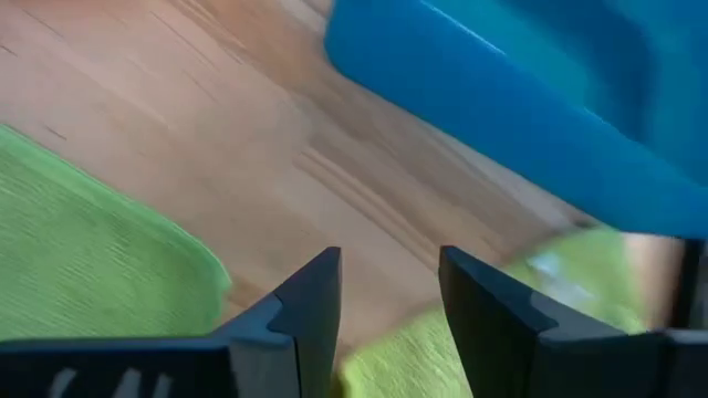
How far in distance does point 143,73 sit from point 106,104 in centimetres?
1.9

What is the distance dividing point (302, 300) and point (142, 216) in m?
0.097

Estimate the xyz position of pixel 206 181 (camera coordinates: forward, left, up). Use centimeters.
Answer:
(14.7, 6.2, 0.8)

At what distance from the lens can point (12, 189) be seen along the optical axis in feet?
0.401

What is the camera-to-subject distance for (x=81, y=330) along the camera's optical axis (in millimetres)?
123

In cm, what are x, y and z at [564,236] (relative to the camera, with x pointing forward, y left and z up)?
(21.7, -12.6, -2.2)

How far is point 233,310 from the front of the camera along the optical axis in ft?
0.463

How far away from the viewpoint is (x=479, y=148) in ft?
0.646

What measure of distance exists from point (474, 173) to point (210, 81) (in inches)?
5.53

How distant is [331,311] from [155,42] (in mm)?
137

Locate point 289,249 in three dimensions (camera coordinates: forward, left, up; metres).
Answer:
(0.154, 0.029, -0.021)

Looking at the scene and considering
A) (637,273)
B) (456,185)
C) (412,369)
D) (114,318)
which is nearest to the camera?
(114,318)

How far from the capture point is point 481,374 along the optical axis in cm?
7.8

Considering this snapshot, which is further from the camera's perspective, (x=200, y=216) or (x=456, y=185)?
(x=456, y=185)

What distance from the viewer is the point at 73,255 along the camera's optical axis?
0.125 m

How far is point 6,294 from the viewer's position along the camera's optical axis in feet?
0.384

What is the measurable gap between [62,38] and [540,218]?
0.245m

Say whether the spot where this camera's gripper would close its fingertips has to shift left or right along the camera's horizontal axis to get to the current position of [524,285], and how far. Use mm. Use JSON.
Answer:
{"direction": "right", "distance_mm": 26}

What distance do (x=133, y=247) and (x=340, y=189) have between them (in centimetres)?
8.6

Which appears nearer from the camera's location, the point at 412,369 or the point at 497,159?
the point at 412,369

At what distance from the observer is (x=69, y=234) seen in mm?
126

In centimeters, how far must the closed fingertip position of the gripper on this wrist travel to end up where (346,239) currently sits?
5.7

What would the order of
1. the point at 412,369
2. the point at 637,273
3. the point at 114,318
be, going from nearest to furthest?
1. the point at 114,318
2. the point at 412,369
3. the point at 637,273

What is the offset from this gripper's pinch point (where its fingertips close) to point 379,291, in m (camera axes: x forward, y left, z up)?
(0.055, 0.000, -0.023)

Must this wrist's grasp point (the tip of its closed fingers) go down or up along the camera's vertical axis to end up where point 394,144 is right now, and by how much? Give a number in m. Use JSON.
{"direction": "up", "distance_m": 0.047}

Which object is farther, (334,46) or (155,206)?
(334,46)

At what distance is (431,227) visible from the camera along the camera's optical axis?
0.183 m
